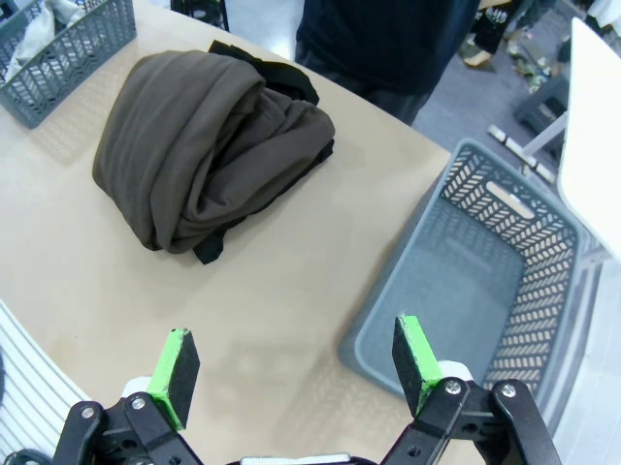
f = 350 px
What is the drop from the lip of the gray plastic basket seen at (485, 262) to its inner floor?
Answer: 12.3 cm.
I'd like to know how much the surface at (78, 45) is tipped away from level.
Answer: 87 degrees.
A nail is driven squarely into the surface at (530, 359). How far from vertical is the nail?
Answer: 89 degrees.
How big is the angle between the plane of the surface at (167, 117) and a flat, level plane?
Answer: 26 degrees.
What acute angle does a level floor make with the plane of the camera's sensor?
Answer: 22 degrees.
